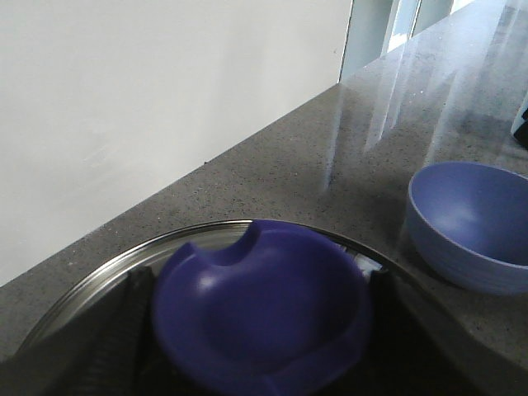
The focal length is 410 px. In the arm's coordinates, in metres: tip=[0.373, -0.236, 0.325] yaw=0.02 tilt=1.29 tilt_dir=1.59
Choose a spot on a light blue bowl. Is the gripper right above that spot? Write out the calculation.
Light blue bowl: at (466, 214)
Where the gripper would land: (262, 308)
Offset right in the picture ≈ 0.211 m
Offset up in the picture ≈ 0.236 m
Picture right, in the arm's axes = (cos(yaw), sin(yaw)) = (cos(0.02), sin(0.02)) = (1.000, 0.020)
Picture up, in the arm's axes = (-sin(yaw), cos(yaw)) = (-0.020, 1.000)
Move = offset right × picture right + offset up × picture up = 0.211 × (1.000, 0.020) + 0.236 × (-0.020, 1.000) = (0.206, 0.240) m
Goal = tip + move = (0.373, -0.236) + (0.206, 0.240) = (0.579, 0.004) m
Distance to move = √(0.206² + 0.240²) = 0.316 m
Lined up (within 0.02 m)? 0.316 ≥ 0.02, so no
